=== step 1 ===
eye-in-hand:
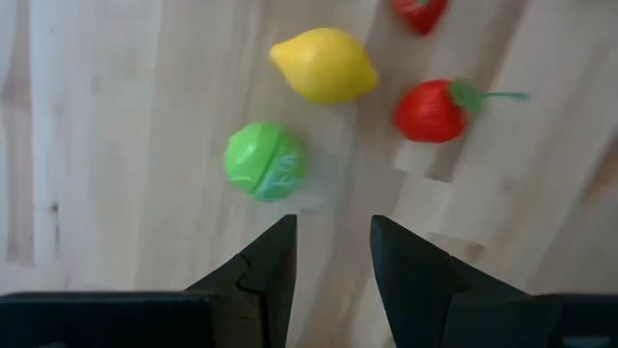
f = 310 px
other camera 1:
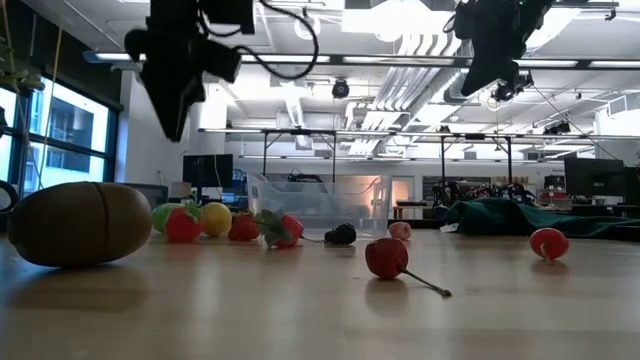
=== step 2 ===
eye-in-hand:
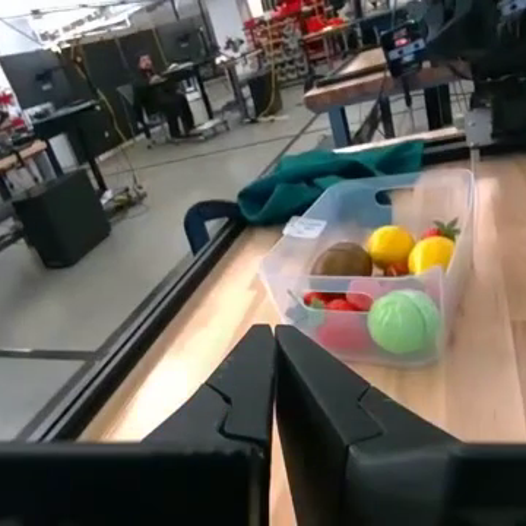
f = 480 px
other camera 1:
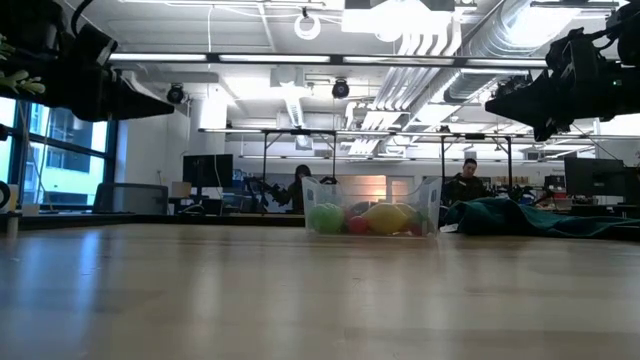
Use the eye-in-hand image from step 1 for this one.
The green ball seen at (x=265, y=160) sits 18.4 centimetres from the camera.
